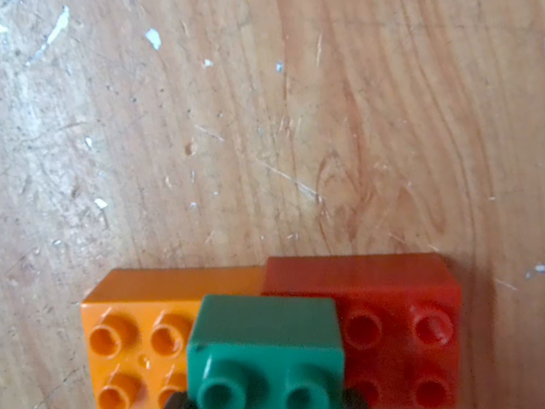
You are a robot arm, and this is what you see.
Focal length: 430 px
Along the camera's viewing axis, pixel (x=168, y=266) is 0.13 m out.
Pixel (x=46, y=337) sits 0.14 m from the camera.
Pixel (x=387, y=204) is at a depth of 0.12 m.
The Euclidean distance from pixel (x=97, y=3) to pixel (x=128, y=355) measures 0.09 m.
